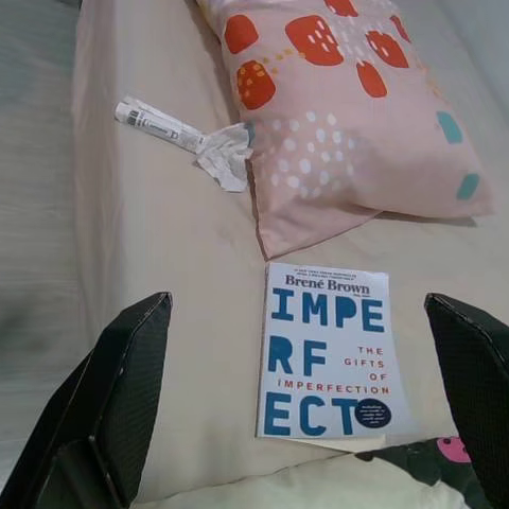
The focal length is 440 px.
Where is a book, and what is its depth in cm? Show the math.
Location: (327, 355)
Endpoints: (262, 350), (395, 357)
Span in the image = sqrt((395 - 262)^2 + (357 - 350)^2) = 133 px
Real span ≈ 14.8 cm
Distance from the camera = focal length * real span / span in the image = 440 * 14.8 / 133 = 49.0 cm
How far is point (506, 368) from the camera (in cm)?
7.8
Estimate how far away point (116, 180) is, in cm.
52.7
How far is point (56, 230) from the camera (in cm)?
92.7
